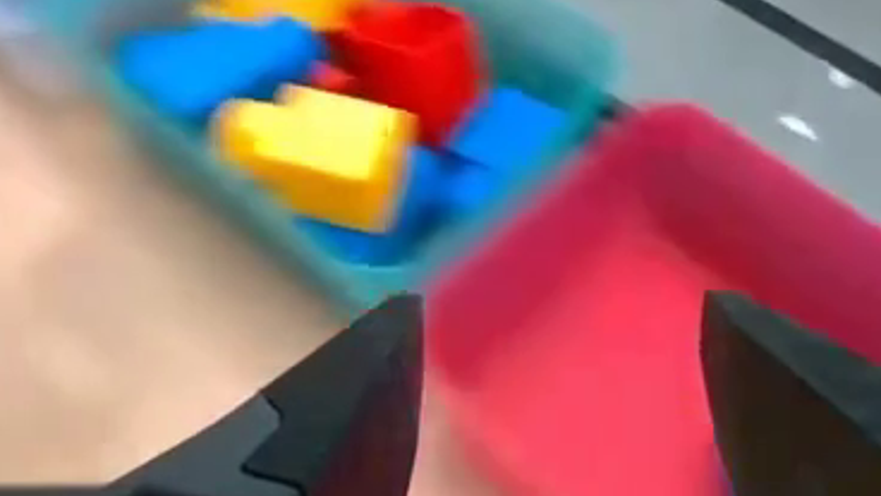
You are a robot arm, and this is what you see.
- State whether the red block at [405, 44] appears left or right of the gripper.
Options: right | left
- left
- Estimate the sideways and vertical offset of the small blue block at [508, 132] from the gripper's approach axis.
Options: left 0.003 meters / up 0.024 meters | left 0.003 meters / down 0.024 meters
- left 0.003 meters / down 0.024 meters
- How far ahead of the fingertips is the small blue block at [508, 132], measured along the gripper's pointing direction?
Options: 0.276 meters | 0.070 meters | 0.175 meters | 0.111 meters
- 0.175 meters
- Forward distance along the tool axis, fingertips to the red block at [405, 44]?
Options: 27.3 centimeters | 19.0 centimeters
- 19.0 centimeters
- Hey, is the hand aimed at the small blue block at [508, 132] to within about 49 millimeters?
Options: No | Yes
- Yes
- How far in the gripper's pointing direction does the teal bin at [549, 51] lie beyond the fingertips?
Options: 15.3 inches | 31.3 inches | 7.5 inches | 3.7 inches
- 7.5 inches
